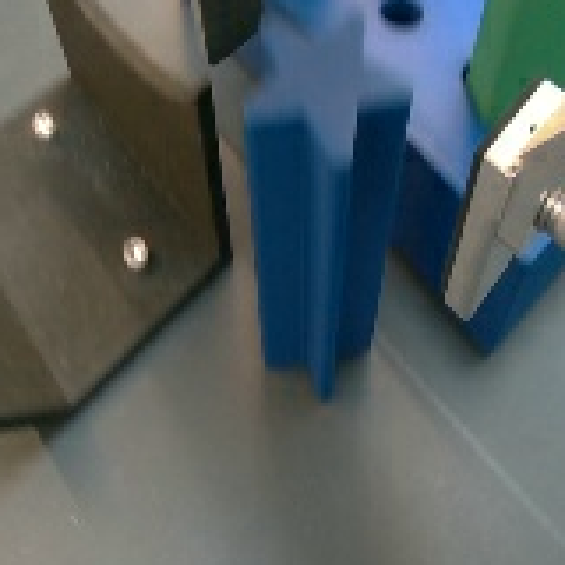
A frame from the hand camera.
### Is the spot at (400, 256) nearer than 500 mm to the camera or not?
Yes.

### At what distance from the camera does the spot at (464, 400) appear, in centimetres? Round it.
21 cm.

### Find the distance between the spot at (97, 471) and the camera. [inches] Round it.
8 in.

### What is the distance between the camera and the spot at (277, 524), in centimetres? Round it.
19 cm.

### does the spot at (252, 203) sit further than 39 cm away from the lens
No.

